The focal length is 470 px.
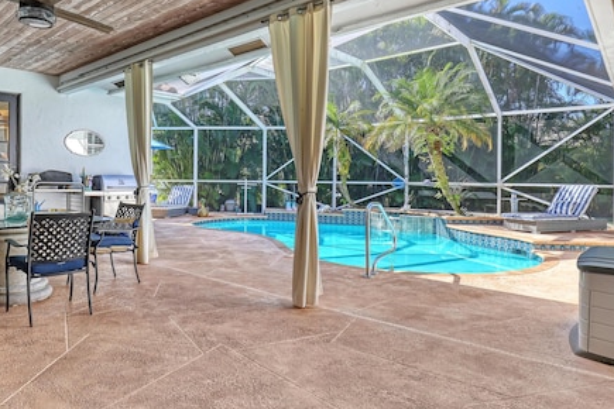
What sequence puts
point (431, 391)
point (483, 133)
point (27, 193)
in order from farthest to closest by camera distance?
point (483, 133) > point (27, 193) > point (431, 391)

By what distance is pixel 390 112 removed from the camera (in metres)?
11.1

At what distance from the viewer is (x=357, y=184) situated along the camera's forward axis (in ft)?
39.8

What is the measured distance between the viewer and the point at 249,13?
4.44 metres

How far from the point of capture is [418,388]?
2.66 m

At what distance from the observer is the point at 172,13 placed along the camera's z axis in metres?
4.82

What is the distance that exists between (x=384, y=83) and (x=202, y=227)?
5377 mm

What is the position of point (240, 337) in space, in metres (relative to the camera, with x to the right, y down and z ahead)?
(-0.47, 0.93, 3.35)

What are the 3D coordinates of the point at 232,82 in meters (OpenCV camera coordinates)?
(-1.97, -3.21, 12.15)

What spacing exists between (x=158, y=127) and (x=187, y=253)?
7.47m

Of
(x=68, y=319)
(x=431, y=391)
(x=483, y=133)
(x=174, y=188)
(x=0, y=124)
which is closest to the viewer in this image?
(x=431, y=391)

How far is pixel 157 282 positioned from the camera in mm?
4870

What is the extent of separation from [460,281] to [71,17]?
454 cm

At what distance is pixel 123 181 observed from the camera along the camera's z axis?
8.60 meters

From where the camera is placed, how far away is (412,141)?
10.7 m

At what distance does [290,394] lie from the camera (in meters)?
2.55

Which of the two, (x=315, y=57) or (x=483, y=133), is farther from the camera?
(x=483, y=133)

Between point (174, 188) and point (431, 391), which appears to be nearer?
point (431, 391)

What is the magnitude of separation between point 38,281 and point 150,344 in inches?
75.1

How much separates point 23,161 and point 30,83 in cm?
131

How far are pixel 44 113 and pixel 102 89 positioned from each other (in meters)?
1.18

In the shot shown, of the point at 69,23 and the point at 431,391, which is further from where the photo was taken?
the point at 69,23

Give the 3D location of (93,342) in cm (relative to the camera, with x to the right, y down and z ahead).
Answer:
(-145, 93, 317)
